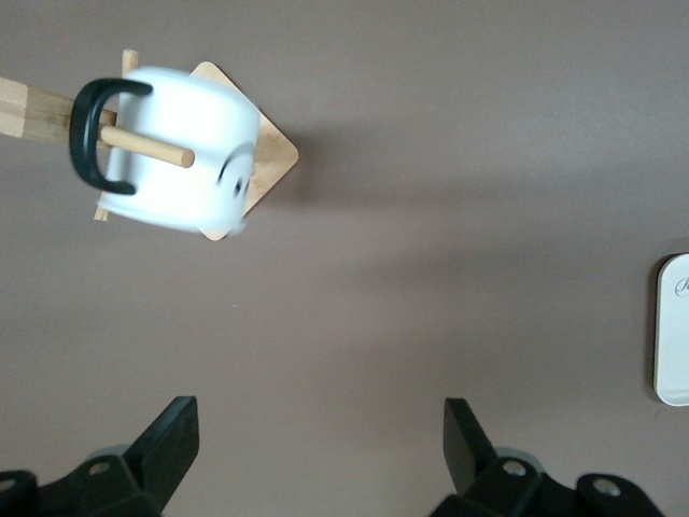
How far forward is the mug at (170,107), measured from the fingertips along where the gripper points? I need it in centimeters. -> about 8.0 centimeters
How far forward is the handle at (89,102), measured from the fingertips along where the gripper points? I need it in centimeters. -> about 6.1 centimeters
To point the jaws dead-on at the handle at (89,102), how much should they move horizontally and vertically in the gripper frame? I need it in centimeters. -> left by 12.2 centimeters; up by 14.0 centimeters
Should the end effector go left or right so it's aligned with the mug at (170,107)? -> left
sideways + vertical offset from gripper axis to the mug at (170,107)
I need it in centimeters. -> left by 8.9 centimeters; up by 14.3 centimeters
